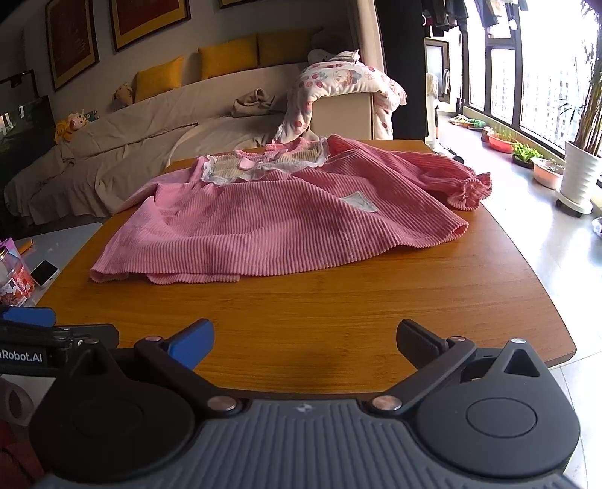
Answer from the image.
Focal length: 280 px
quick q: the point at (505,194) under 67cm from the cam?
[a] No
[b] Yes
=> a
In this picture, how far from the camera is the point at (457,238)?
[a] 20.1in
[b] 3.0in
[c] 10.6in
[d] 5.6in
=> c
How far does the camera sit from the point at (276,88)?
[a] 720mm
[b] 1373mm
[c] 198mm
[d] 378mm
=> b
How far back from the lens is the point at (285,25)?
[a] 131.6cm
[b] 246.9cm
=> a
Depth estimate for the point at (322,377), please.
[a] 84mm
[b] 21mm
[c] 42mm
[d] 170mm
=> d
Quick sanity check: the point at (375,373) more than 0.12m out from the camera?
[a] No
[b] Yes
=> b
